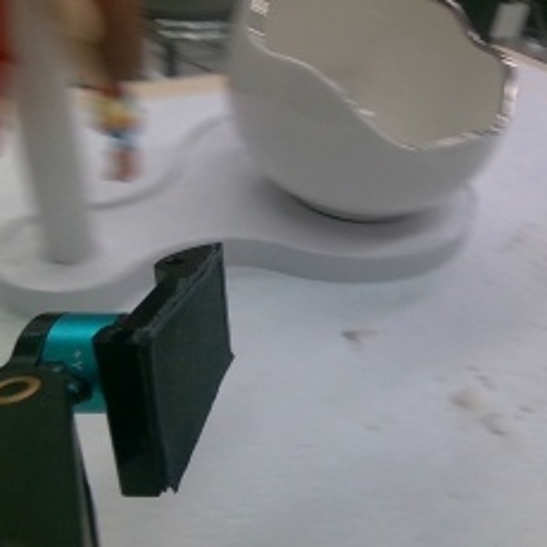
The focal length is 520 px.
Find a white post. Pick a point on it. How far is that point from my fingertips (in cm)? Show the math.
Where the fingertips would meet: pixel (394, 302), depth ≈ 11.2 cm
White post: pixel (55, 165), depth ≈ 17.6 cm
Ahead = object depth - fingertip depth = 17.6 - 11.2 = 6.4 cm
Right of the fingertips ≈ -11.0 cm
Down from the fingertips ≈ -4.3 cm
Straight-line distance = √(ahead² + right² + down²) = √(6.4² + (-11.0)² + (-4.3)²) = 13.4 cm
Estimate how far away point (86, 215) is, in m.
0.194
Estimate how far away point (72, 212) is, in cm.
18.9
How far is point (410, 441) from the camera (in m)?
0.175
